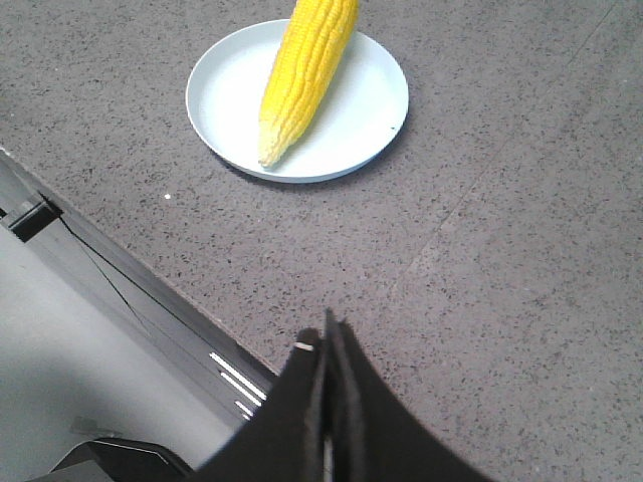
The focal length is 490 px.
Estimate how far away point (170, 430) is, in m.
1.06
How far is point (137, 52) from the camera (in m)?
0.46
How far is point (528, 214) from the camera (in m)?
0.38
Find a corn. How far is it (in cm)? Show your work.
Position in the image: (319, 25)
Edge pixels: (273, 68), (326, 89)
Size in the image = sqrt((326 - 273)**2 + (89 - 68)**2) = 57 px
Physical size ~ 4.5 cm
Depth = focal length * physical size / size in the image = 490 * 4.5 / 57 = 38.7 cm
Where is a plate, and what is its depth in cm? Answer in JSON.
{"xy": [363, 109], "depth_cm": 42.4}
